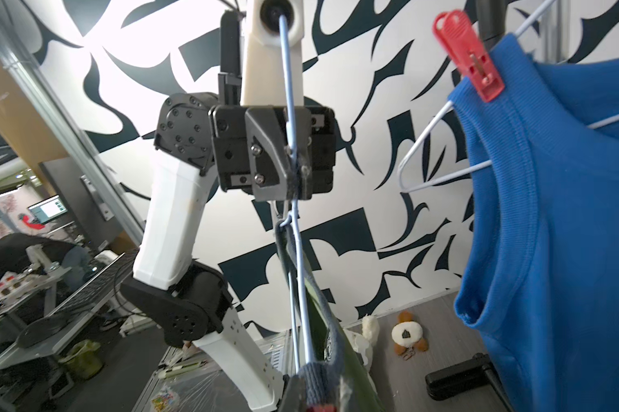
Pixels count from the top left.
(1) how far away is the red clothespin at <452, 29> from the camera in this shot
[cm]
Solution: 15.7 centimetres
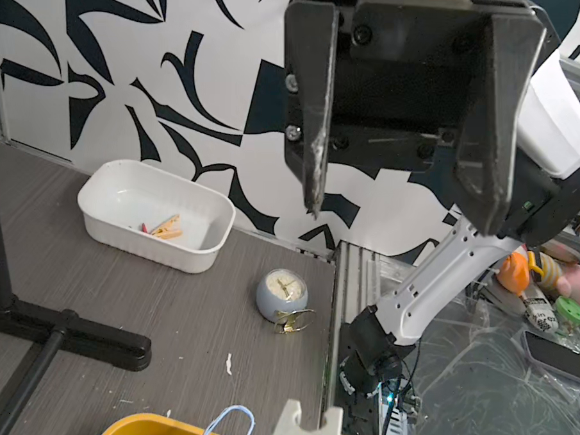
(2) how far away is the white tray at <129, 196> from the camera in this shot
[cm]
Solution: 80.4 centimetres
